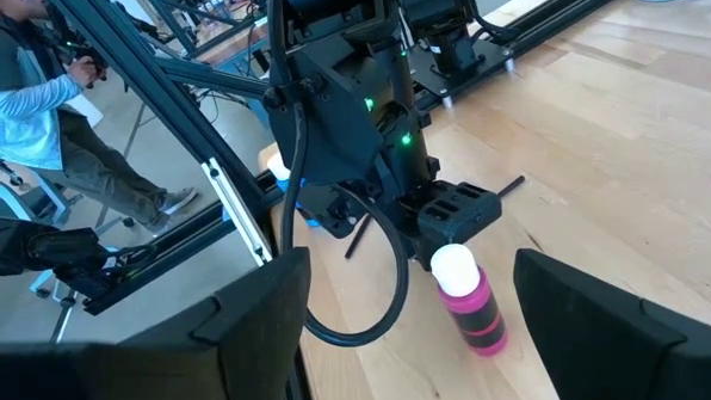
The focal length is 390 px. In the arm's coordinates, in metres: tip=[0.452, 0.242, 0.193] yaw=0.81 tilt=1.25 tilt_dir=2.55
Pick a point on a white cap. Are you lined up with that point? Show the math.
White cap: pixel (455, 266)
Spot straight below the gripper: below the image
Offset right in the image ≈ -0.013 m
Offset up in the image ≈ 0.080 m
Image right, in the arm's axes = (cos(yaw), sin(yaw)) = (cos(0.81), sin(0.81)) = (0.689, 0.724)
Image up, in the arm's axes = (-sin(yaw), cos(yaw)) = (-0.724, 0.689)
Move = offset right × image right + offset up × image up = -0.013 × (0.689, 0.724) + 0.080 × (-0.724, 0.689) = (-0.067, 0.046) m
New position = tip + move = (0.452, 0.242) + (-0.067, 0.046) = (0.385, 0.288) m
Length of the move = √((-0.067)² + 0.046²) = 0.081 m
Lined up (within 0.02 m)? 0.081 ≥ 0.02, so no
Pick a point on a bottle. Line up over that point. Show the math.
Bottle: pixel (468, 297)
Spot straight below the gripper: below the image
Offset right in the image ≈ -0.013 m
Offset up in the image ≈ 0.073 m
Image right, in the arm's axes = (cos(yaw), sin(yaw)) = (cos(0.81), sin(0.81)) = (0.689, 0.724)
Image up, in the arm's axes = (-sin(yaw), cos(yaw)) = (-0.724, 0.689)
Move = offset right × image right + offset up × image up = -0.013 × (0.689, 0.724) + 0.073 × (-0.724, 0.689) = (-0.062, 0.041) m
New position = tip + move = (0.452, 0.242) + (-0.062, 0.041) = (0.390, 0.283) m
Length of the move = √((-0.062)² + 0.041²) = 0.074 m
Lined up before moving (within 0.02 m)? 0.074 ≥ 0.02, so no
